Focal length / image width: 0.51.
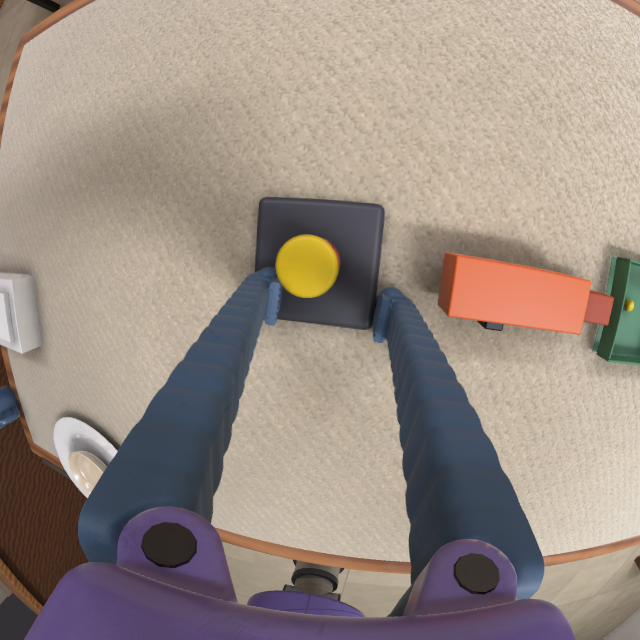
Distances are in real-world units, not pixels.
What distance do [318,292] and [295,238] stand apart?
47 mm

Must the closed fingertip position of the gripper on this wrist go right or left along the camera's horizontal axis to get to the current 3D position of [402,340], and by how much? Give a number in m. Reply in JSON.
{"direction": "right", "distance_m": 0.041}

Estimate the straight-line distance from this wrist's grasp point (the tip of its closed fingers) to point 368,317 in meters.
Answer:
0.040

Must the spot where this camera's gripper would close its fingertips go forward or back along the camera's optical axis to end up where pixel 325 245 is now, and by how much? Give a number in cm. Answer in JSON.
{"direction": "back", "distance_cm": 4.8}

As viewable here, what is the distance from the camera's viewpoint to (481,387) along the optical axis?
31.3 cm

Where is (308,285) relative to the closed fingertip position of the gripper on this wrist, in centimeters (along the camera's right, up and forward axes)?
(-1.7, 1.3, -3.8)

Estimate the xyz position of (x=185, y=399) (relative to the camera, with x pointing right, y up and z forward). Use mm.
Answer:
(-40, -23, 89)

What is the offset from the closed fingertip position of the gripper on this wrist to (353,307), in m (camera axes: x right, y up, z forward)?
(0.023, -0.004, 0.001)

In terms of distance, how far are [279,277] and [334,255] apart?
49 mm

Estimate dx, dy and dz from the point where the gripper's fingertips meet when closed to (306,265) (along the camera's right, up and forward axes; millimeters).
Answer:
(-19, 28, -42)

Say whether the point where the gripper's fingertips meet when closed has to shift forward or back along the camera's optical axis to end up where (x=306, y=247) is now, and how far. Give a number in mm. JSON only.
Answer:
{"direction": "back", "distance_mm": 46}

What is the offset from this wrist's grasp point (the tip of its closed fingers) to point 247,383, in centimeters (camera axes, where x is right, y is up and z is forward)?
(-8.9, -8.6, 5.3)

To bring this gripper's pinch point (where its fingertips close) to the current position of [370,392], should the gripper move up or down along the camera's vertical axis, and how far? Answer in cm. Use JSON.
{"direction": "down", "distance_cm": 9.1}

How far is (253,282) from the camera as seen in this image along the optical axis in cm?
26.0

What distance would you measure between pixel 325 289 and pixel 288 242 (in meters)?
0.048

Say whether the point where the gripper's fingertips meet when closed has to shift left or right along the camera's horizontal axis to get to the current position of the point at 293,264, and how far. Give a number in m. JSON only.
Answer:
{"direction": "left", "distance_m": 0.029}

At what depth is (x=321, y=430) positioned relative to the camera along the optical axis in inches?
14.01

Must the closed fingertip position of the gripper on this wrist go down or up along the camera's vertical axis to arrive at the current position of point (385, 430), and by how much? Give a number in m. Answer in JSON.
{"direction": "down", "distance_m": 0.137}

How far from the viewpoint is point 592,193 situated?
24.1cm

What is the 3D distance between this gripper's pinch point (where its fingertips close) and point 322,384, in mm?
92
